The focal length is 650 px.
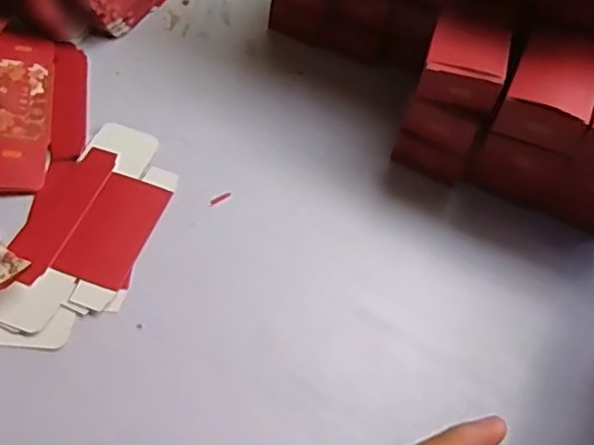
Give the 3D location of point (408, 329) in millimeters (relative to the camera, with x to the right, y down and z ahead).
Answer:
(71, 69, 437)

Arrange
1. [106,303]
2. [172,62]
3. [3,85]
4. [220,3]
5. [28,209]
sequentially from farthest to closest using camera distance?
[220,3]
[172,62]
[3,85]
[28,209]
[106,303]

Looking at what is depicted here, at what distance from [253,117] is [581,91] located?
233 millimetres

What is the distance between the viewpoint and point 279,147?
51.0 cm

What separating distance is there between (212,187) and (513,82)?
217 mm

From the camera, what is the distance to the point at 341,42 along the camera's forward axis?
567 millimetres

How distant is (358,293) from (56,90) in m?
0.294

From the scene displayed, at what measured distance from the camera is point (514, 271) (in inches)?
18.47

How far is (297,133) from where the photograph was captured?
1.710 feet

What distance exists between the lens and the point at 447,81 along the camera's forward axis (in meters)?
0.450

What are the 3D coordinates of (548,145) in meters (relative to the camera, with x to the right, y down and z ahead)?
(0.163, -0.051, 0.446)

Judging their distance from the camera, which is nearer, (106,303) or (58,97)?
(106,303)

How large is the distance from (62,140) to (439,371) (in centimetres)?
31.8

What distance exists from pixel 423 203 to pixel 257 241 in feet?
0.433

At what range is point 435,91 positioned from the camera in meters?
0.457

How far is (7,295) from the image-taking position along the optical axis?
1.299ft

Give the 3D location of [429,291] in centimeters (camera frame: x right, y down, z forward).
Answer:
(8.8, 4.6, 45.5)

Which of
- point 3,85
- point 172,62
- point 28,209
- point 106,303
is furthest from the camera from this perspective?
point 172,62

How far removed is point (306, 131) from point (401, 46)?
0.364 feet

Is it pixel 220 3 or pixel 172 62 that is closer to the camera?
pixel 172 62

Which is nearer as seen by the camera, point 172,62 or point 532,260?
point 532,260

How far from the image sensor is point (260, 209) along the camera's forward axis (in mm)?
472

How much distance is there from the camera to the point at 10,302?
1.296 ft
